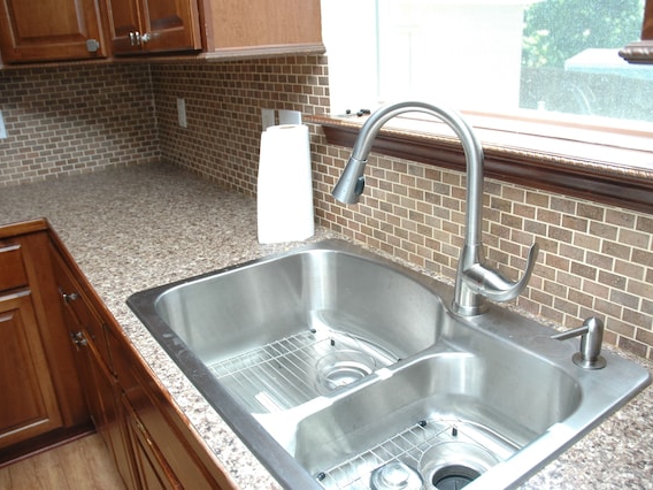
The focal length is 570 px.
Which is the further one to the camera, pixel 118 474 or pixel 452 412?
pixel 118 474

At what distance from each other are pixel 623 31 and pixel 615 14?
0.04m

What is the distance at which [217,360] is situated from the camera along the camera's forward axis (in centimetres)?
136

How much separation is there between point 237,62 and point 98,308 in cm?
96

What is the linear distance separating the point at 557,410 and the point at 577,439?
0.17 metres

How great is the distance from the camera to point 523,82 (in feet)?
3.95

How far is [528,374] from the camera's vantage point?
98 cm

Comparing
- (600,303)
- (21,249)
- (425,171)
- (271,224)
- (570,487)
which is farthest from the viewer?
(21,249)

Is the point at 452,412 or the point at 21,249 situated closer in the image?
the point at 452,412

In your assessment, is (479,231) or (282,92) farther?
(282,92)

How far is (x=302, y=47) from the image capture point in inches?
56.4

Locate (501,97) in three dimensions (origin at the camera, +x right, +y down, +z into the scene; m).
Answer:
(0.39, -0.33, 1.27)

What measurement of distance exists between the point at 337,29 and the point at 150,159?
1.46 meters

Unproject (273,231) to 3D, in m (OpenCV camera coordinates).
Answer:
(-0.14, -0.04, 1.53)

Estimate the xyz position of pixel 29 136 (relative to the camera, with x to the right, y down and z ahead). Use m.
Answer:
(-1.21, -0.44, 2.33)

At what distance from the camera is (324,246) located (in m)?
1.50

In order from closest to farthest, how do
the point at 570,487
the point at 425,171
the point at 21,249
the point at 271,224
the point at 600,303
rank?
the point at 570,487, the point at 600,303, the point at 425,171, the point at 271,224, the point at 21,249

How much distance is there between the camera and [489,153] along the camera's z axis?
1.04 m

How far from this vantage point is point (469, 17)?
1.31 metres

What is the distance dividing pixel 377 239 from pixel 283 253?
245 mm

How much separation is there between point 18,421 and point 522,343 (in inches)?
72.0

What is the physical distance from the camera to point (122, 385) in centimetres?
134

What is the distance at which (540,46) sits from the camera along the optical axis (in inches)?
45.3
